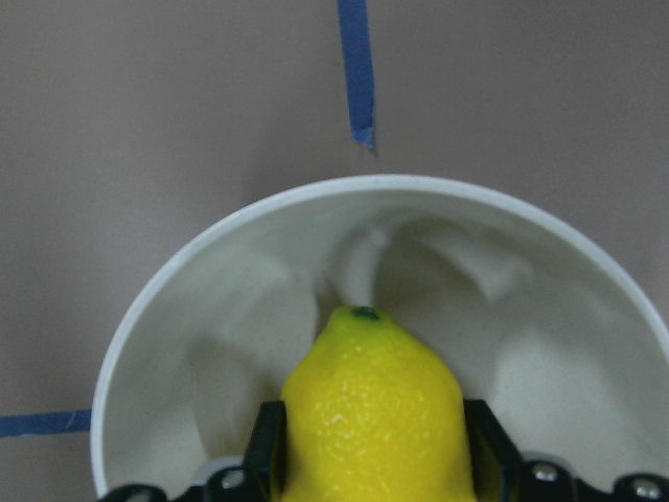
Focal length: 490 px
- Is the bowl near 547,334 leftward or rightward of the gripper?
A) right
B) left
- A
